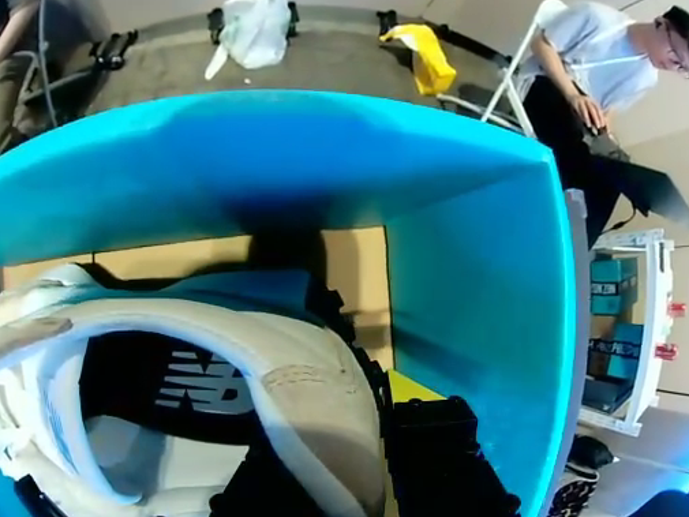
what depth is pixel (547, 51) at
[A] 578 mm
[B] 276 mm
A
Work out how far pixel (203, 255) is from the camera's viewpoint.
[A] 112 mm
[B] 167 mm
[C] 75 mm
B
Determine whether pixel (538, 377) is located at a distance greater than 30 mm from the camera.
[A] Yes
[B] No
A
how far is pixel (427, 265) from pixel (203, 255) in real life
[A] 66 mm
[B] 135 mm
B
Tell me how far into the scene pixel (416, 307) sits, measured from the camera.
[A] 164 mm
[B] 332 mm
A
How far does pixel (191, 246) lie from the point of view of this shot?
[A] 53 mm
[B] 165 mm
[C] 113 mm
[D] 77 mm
B
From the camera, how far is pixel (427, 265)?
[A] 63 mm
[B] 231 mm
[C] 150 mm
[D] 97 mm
C
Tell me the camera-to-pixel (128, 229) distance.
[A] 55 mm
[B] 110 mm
B
